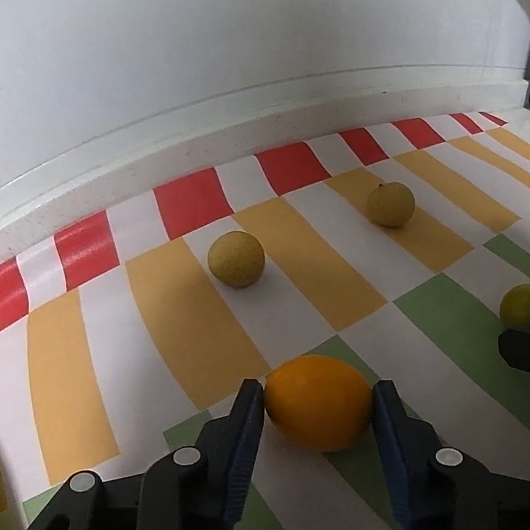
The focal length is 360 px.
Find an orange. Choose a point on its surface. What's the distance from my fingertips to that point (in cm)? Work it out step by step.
Where the fingertips would meet: pixel (316, 391), depth ≈ 13.1 cm
Orange: pixel (317, 402), depth ≈ 10.7 cm
Forward = object depth - fingertip depth = 10.7 - 13.1 = -2.4 cm
Right of the fingertips ≈ 0.0 cm
Down from the fingertips ≈ -0.3 cm
Total distance = √(forward² + right² + down²) = √((-2.4)² + 0.0² + (-0.3)²) = 2.4 cm
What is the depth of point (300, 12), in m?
0.195
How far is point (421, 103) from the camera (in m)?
0.302
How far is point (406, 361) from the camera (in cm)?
14.7
